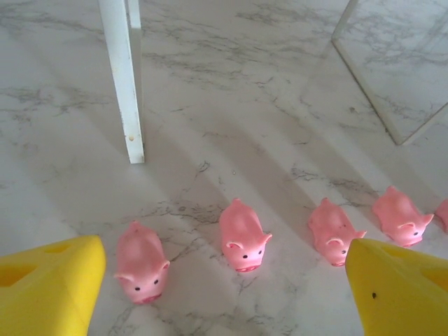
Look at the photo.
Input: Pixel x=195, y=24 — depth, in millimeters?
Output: 366 millimeters
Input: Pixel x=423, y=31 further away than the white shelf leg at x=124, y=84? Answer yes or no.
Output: Yes
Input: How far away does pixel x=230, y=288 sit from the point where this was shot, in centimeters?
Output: 19.1 centimeters
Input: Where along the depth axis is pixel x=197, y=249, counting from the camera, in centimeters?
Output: 20.2 centimeters
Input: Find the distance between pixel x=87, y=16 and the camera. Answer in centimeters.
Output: 33.4 centimeters
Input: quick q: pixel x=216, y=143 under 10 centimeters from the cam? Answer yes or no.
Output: No
